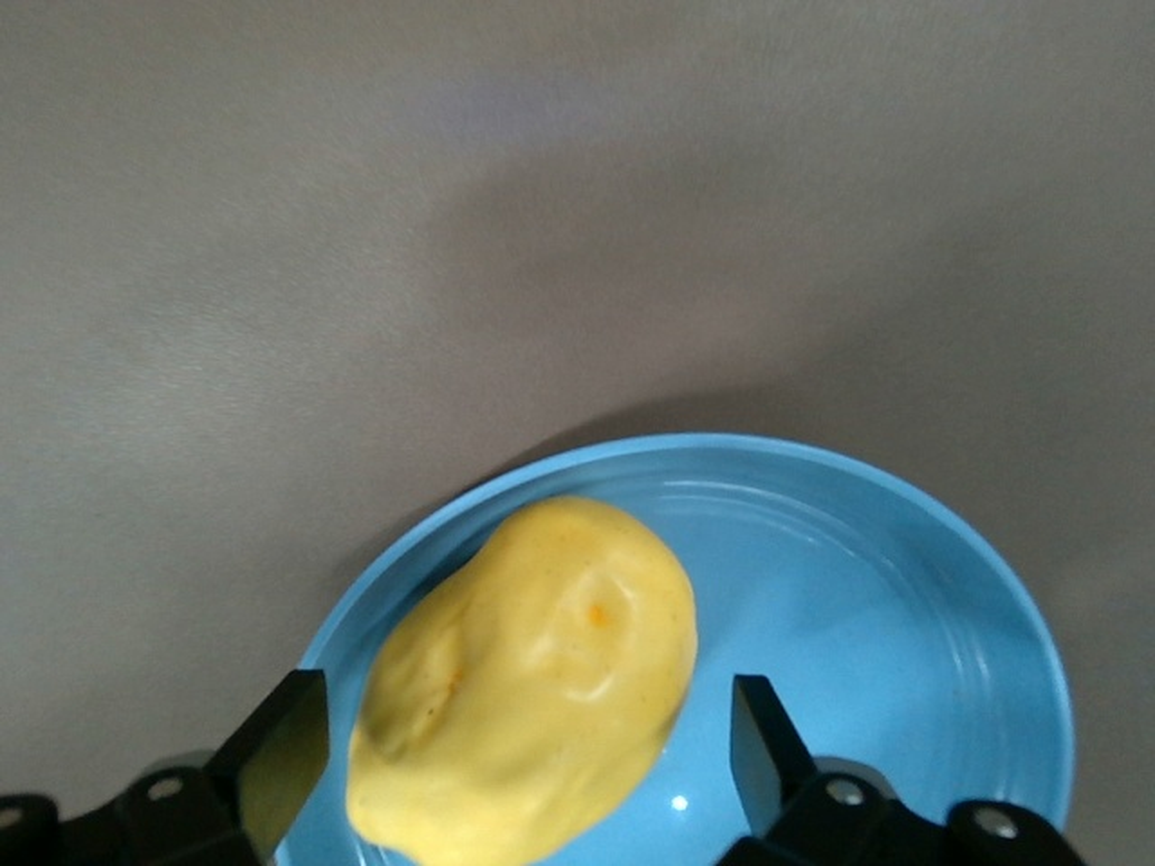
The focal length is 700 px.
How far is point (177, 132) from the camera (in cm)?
15.8
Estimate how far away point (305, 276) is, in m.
0.166
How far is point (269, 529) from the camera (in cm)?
18.0
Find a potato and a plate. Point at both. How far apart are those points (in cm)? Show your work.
Potato: pixel (533, 677), depth ≈ 13.9 cm
Plate: pixel (867, 596), depth ≈ 18.1 cm
Offset in the image plane ≈ 8.4 cm
Depth offset = 18.1 − 13.9 = 4.2 cm
Total distance = √(offset in the image plane² + depth offset²) = √(8.4² + 4.2²) = 9.4 cm
